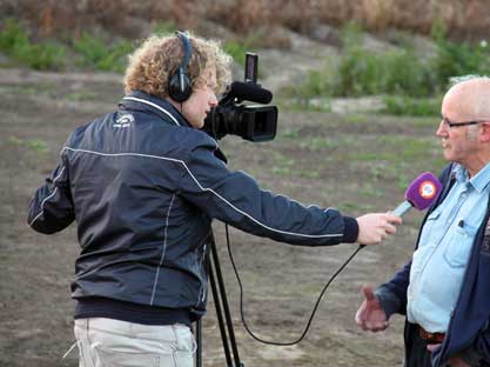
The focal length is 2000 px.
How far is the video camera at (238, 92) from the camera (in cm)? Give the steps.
Endpoints: (249, 52), (249, 141)
Physical size ≈ 35.1 cm
Apparent size = 141 - 52 = 89 px
Depth = focal length · physical size / apparent size = 2000 · 35.1 / 89 = 788.8 cm
